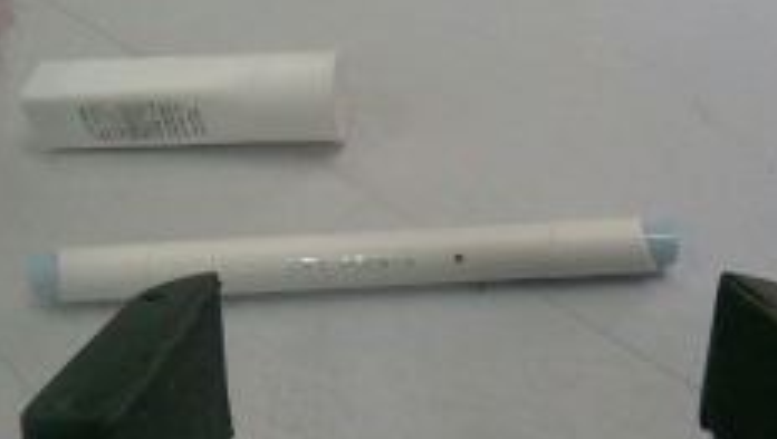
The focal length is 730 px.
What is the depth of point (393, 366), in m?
0.156
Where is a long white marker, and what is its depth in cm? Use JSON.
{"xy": [353, 263], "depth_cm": 16.4}
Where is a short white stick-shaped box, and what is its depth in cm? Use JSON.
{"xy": [185, 98], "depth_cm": 19.3}
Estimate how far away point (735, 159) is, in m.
0.193
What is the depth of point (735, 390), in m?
0.093
